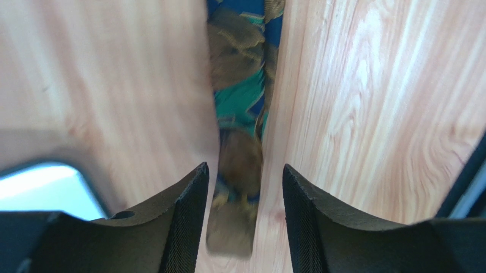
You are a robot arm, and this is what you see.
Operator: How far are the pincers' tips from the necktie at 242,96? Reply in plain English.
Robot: From the end effector fingertips to the necktie at 242,96 it is 4.4 cm.
